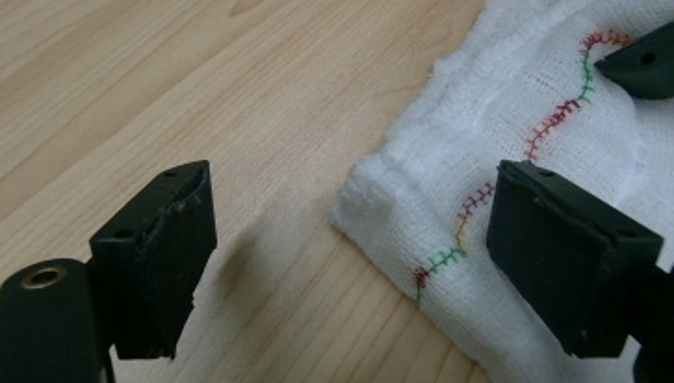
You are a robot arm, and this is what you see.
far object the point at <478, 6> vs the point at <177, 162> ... the point at <478, 6>
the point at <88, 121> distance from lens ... 5.0 inches
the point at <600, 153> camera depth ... 3.8 inches
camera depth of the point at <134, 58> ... 5.4 inches
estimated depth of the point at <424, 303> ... 3.8 inches
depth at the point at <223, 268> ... 4.2 inches
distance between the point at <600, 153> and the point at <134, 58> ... 5.7 inches
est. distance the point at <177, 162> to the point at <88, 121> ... 1.4 inches
